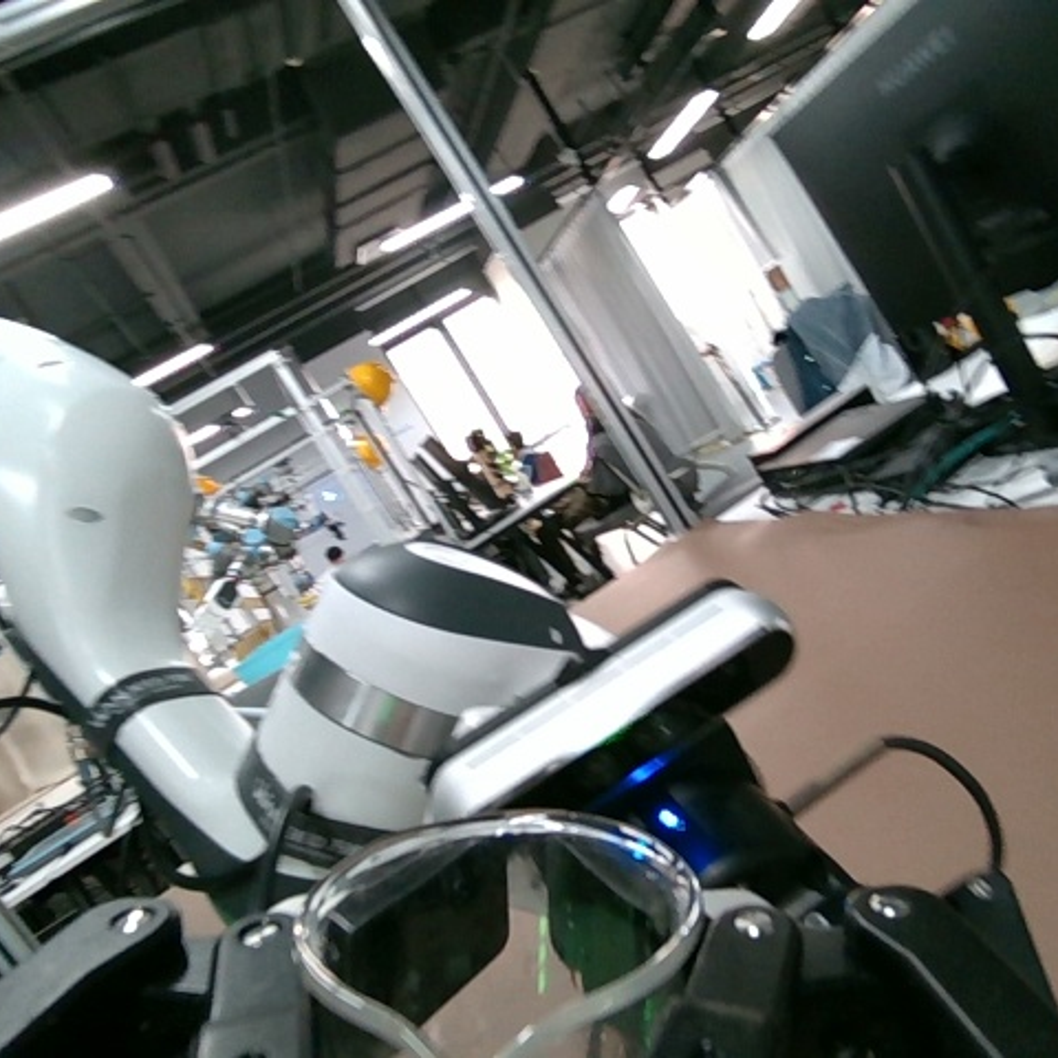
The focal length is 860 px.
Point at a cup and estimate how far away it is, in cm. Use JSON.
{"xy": [523, 935], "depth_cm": 14.4}
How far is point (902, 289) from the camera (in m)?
1.070
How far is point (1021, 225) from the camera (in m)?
0.872
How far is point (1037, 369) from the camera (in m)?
0.872
